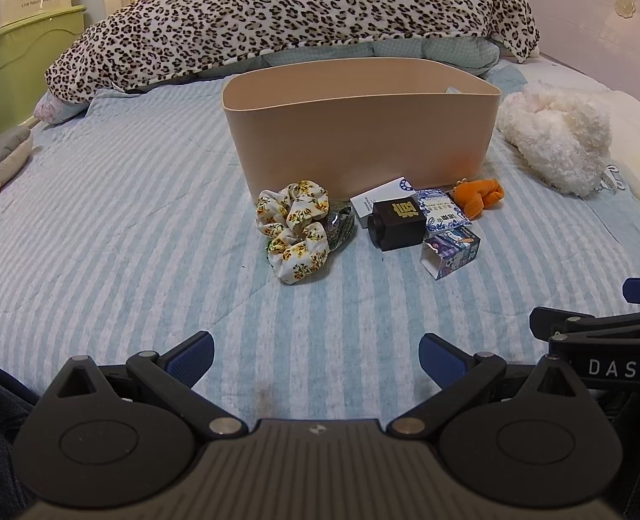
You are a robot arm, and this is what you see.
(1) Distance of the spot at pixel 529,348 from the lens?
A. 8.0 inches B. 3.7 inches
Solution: A.
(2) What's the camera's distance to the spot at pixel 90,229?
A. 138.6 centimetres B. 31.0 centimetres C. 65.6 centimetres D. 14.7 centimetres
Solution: B.
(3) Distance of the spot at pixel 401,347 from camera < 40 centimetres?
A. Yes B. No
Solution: A.
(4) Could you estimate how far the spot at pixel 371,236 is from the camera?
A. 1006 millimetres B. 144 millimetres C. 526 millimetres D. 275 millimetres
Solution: D.
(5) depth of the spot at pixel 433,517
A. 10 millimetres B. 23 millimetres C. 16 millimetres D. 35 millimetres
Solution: D.
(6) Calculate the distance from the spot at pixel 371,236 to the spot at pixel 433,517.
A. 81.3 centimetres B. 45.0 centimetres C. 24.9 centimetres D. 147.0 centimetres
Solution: C.
